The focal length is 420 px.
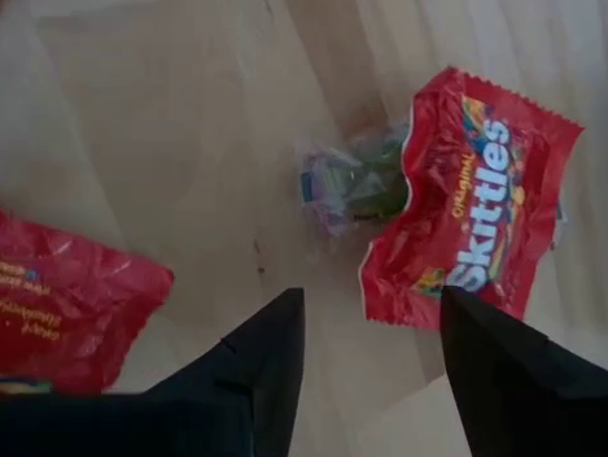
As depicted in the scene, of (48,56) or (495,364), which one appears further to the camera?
(48,56)

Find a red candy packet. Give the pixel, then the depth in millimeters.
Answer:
(472, 201), 123 millimeters

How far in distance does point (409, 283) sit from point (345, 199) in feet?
0.119

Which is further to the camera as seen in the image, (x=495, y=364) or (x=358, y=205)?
(x=358, y=205)

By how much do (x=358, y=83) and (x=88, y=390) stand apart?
0.122m

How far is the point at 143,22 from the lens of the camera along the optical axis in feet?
0.388

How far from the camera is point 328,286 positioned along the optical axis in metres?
0.142

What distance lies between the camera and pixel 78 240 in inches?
4.41

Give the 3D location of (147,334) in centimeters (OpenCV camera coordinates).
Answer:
(-4.6, 3.1, 12.5)

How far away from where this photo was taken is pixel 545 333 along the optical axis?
0.584 feet

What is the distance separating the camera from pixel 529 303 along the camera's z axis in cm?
17.3

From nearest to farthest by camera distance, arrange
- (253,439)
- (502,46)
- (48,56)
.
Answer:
(253,439) → (48,56) → (502,46)

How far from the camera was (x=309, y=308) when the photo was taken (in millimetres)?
140

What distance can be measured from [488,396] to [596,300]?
0.152 m

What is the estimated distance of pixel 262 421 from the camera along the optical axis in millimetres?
66

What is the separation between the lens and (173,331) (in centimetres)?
12.7

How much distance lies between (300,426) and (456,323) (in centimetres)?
8.0

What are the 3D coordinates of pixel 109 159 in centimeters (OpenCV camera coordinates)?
(-5.3, -1.9, 11.8)
